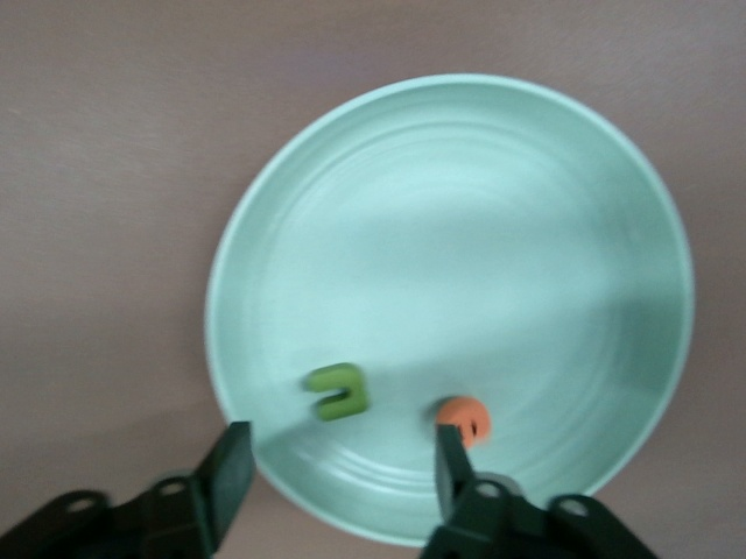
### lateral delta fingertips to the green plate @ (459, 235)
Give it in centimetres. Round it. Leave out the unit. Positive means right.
+5

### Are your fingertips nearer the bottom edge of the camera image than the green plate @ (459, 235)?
yes

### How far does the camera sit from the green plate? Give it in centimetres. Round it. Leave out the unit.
20

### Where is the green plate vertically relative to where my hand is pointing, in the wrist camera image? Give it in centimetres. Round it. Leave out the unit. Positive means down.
-8

